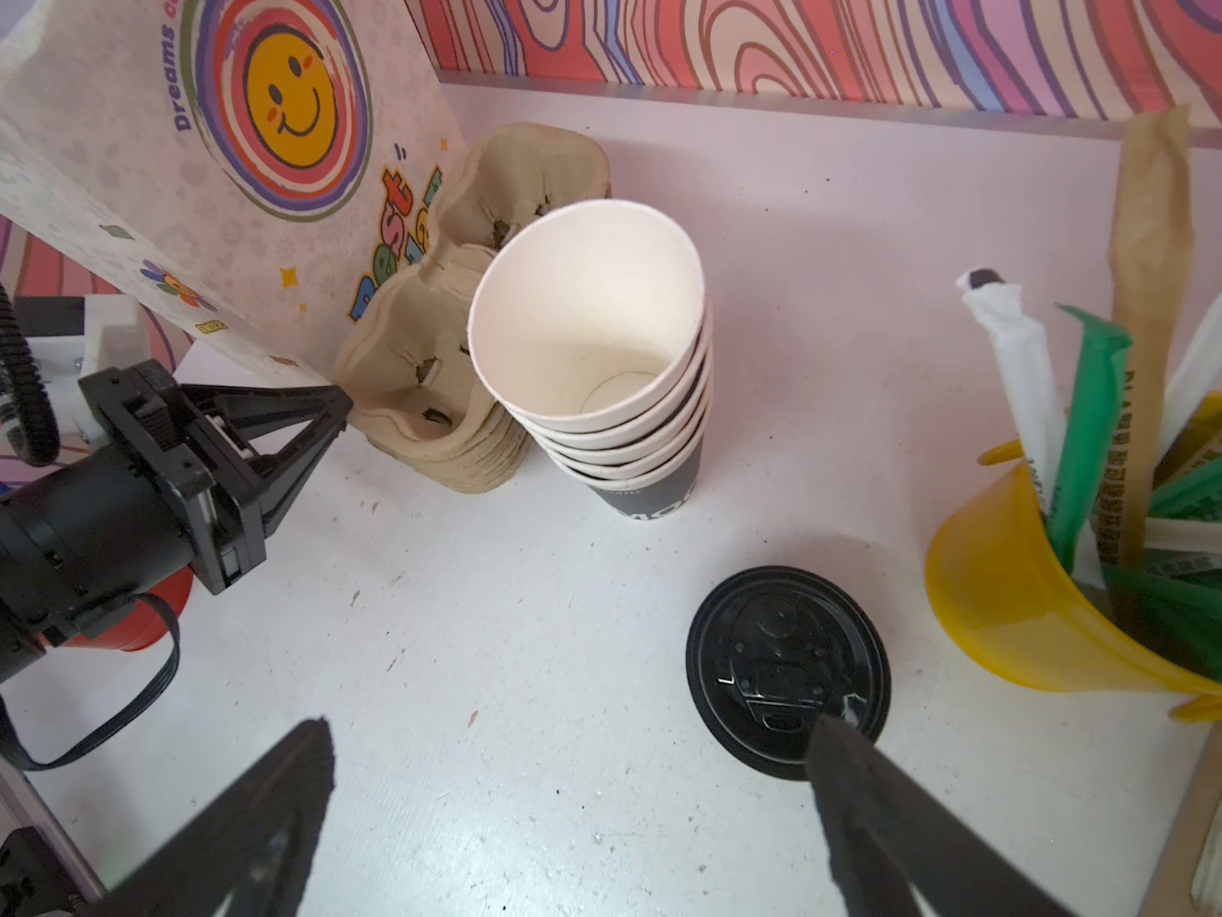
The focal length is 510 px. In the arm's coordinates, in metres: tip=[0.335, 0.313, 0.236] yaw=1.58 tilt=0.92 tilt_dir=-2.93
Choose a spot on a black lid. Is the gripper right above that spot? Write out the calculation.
Black lid: at (785, 651)
Spot straight below the gripper: (673, 725)
Gap right in the picture ~ 0.062 m
Gap up in the picture ~ 0.032 m
Picture right, in the arm's axes = (cos(yaw), sin(yaw)) = (cos(1.58), sin(1.58)) = (-0.009, 1.000)
Picture up, in the arm's axes = (-sin(yaw), cos(yaw)) = (-1.000, -0.009)
Move = gap right * picture right + gap up * picture up = 0.062 * (-0.009, 1.000) + 0.032 * (-1.000, -0.009) = (-0.033, 0.062) m
Goal = tip + move = (0.335, 0.313) + (-0.033, 0.062) = (0.302, 0.375) m
Length of the move = sqrt((-0.033)**2 + 0.062**2) = 0.070 m
Lined up (within 0.02 m)? 0.070 >= 0.02, so no
